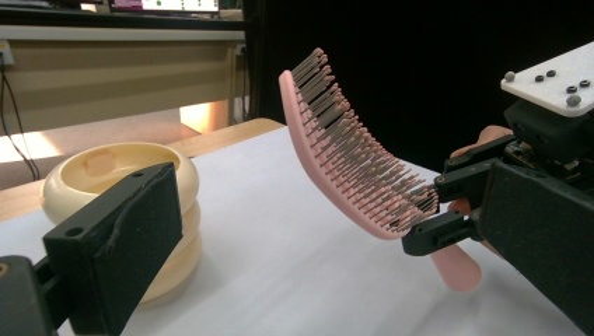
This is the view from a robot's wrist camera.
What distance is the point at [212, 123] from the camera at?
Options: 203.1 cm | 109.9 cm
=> 203.1 cm
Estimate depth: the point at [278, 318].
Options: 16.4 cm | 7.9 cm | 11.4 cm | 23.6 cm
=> 23.6 cm
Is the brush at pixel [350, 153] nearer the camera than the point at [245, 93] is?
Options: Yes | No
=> Yes
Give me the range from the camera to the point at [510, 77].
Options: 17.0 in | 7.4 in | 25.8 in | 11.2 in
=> 7.4 in
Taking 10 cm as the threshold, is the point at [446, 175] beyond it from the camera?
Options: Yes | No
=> Yes
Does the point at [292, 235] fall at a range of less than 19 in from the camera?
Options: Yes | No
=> Yes
